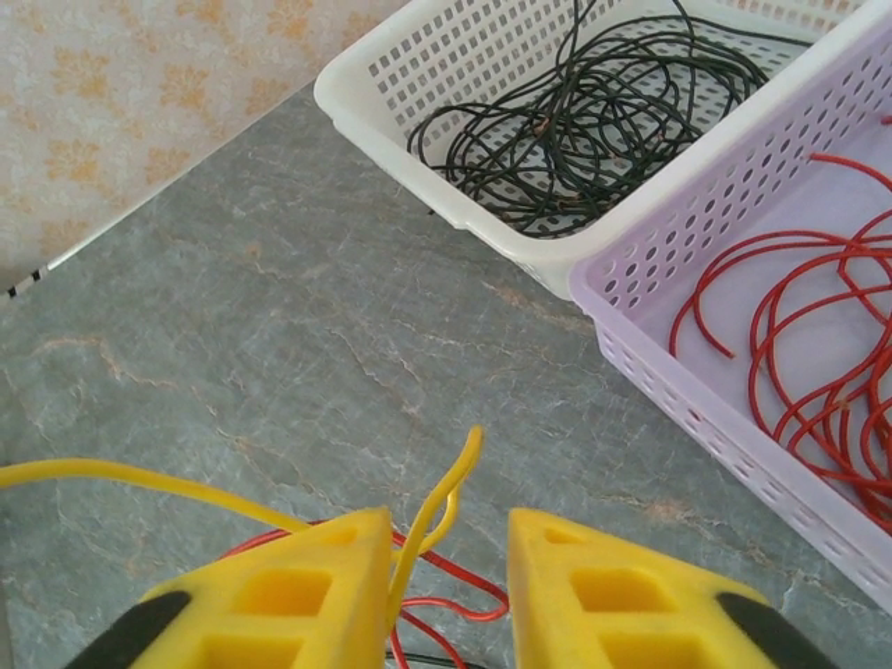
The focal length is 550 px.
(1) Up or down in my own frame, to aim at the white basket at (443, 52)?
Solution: up
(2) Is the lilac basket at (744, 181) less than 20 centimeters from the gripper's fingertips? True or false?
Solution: false
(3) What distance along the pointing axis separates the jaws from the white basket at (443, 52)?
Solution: 40.3 centimeters
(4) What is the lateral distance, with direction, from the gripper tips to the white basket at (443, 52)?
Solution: 0.7 centimeters to the left
